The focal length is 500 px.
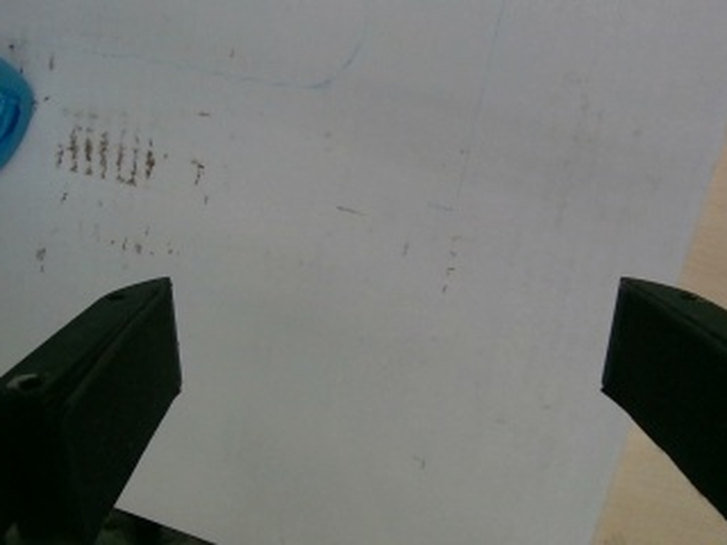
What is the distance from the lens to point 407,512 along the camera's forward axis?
0.301 metres

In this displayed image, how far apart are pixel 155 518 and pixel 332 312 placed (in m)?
0.195

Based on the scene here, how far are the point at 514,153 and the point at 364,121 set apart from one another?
0.085m

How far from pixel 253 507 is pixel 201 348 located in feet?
0.359

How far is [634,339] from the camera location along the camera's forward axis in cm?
9.0

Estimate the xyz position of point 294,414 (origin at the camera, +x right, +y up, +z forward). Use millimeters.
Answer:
(-44, -89, 307)

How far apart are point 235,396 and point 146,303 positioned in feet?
0.800

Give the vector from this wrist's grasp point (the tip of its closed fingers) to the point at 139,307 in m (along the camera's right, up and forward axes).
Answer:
(-0.043, 0.000, -0.030)

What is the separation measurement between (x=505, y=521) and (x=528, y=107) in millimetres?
235

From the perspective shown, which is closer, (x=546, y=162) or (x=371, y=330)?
(x=546, y=162)

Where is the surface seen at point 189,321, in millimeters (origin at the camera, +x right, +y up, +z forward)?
(-111, -31, 312)

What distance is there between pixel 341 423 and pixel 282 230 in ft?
0.404

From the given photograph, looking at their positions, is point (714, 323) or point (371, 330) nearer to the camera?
point (714, 323)

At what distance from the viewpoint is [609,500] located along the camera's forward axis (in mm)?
284

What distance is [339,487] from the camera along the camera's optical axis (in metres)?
0.307

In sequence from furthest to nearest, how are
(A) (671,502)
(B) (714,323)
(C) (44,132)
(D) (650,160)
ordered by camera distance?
1. (C) (44,132)
2. (A) (671,502)
3. (D) (650,160)
4. (B) (714,323)

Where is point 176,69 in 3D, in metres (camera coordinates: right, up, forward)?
(-0.115, 0.124, 0.296)

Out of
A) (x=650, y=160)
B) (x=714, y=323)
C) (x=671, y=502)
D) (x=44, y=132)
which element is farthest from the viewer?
(x=44, y=132)

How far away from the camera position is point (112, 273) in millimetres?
318

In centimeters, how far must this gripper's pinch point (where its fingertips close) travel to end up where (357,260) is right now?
17.8

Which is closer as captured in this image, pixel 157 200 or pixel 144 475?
pixel 157 200

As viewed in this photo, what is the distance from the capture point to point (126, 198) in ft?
1.019

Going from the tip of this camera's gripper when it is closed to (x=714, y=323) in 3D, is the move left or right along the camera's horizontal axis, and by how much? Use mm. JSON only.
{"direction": "right", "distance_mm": 49}

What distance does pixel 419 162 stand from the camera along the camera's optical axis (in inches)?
10.97

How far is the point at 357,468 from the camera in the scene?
304 millimetres

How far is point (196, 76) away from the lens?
295 mm

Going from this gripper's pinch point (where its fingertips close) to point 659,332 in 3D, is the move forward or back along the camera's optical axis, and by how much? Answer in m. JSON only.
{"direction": "back", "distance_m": 0.029}
